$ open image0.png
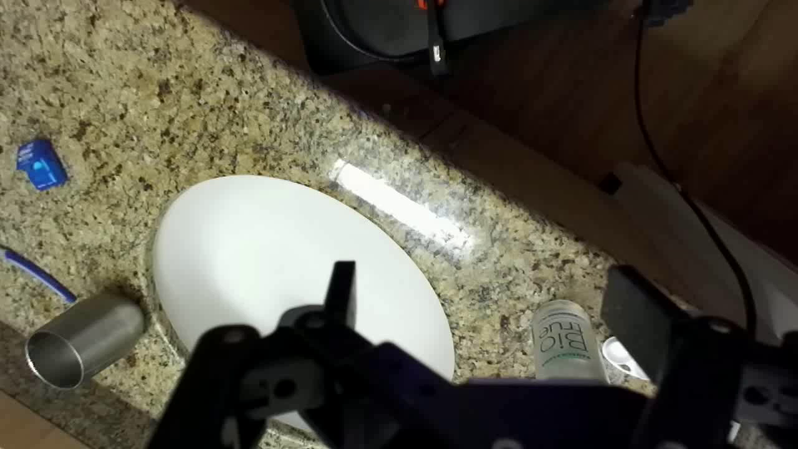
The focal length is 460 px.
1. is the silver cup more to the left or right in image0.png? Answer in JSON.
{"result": "left"}
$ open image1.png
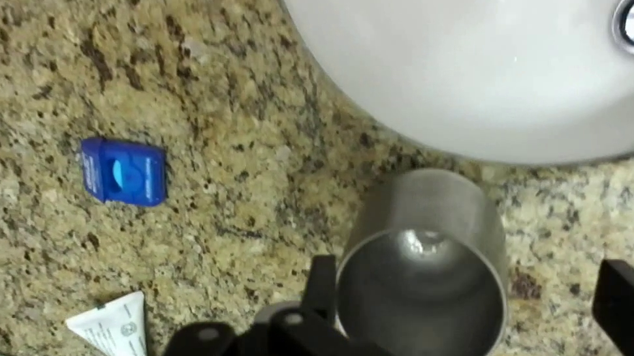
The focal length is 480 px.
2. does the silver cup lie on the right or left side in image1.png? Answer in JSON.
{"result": "right"}
